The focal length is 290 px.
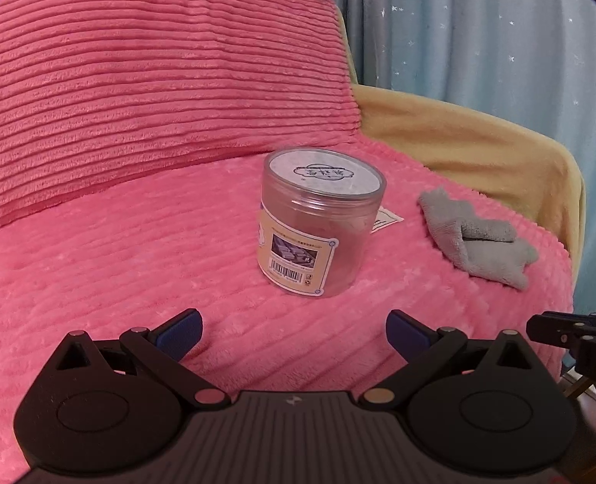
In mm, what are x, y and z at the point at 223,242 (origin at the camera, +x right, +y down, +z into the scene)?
(-65, 1, 246)

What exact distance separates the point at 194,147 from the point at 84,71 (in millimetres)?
206

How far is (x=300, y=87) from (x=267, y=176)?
39.9 centimetres

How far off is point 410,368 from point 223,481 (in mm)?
57

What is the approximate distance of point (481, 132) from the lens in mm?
412

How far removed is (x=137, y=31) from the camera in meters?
0.270

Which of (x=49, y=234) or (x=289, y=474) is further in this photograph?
(x=49, y=234)

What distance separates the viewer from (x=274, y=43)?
0.421 m

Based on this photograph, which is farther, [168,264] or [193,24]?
[193,24]

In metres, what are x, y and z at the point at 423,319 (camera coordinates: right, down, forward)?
(0.091, 0.056, 0.189)

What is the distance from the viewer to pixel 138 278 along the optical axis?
197mm

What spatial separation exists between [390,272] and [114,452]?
22.7 cm

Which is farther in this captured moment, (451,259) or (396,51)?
(396,51)

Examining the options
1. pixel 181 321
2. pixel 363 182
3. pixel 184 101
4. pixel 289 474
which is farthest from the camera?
pixel 184 101

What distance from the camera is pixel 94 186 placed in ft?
1.009

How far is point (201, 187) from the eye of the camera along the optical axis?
33.8cm

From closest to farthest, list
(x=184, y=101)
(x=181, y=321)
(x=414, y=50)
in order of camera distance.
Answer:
(x=181, y=321) → (x=184, y=101) → (x=414, y=50)

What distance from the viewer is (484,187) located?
0.441 metres

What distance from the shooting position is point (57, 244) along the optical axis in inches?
8.52

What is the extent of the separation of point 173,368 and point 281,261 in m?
0.124

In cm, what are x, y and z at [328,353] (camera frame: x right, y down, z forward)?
(1.9, 6.6, 16.2)

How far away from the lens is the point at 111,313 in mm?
162

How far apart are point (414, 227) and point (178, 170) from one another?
12.69 inches
